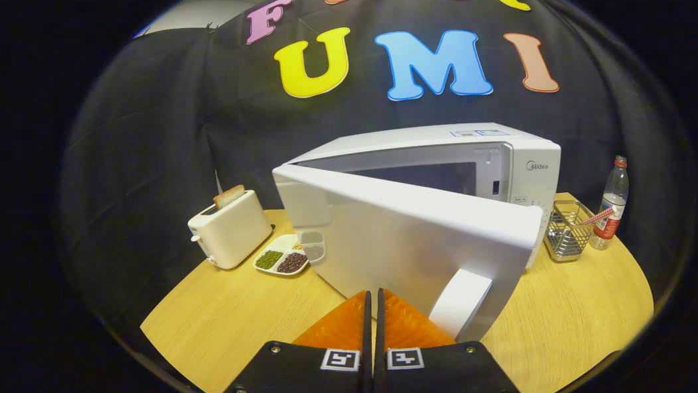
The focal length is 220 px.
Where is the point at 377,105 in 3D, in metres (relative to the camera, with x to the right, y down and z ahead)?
(0.083, -0.336, 0.632)

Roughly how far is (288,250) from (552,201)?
21.00 inches

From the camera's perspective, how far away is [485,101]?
52.0 cm

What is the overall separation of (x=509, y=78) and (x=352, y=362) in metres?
0.816

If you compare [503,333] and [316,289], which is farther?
[316,289]

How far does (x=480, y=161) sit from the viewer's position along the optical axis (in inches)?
8.45

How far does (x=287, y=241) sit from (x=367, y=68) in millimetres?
643

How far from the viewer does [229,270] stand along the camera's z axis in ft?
1.549

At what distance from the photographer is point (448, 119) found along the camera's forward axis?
58.7cm

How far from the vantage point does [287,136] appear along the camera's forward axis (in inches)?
29.47

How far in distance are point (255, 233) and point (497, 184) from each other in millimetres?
571

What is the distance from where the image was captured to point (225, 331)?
272 millimetres

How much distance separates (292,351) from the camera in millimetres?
64

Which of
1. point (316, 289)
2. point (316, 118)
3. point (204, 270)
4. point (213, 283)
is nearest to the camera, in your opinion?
point (316, 289)

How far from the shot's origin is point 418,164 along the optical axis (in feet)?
0.814

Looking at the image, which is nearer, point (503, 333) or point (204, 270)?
point (503, 333)

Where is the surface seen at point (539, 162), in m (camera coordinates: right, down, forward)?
(0.209, -0.048, 0.170)
